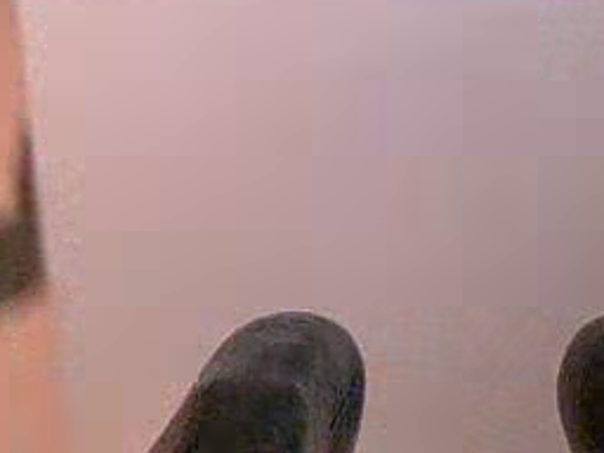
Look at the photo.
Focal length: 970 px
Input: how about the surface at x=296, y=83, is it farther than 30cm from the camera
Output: yep
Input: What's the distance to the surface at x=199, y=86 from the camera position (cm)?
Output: That's 54.0cm.
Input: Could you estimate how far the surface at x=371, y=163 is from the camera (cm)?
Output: 59.0cm or so.
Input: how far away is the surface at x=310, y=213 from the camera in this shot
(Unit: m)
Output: Somewhere near 0.622m.
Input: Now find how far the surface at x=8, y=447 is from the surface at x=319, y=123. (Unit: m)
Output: Roughly 0.489m.
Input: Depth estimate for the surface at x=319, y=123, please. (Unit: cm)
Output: 56.3cm.
